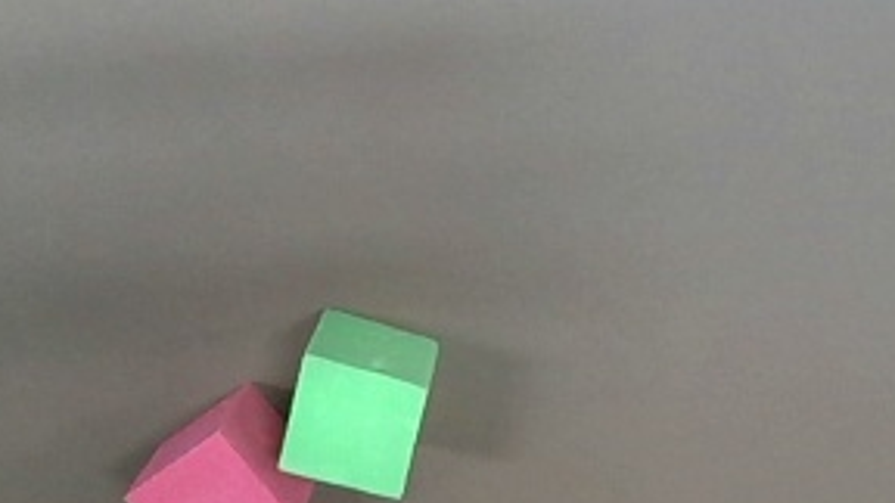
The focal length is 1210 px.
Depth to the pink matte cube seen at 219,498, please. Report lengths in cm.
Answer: 56.2 cm
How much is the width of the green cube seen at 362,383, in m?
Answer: 0.058 m
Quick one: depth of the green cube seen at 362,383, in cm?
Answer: 54.5 cm
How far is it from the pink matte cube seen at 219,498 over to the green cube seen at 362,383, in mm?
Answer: 91 mm
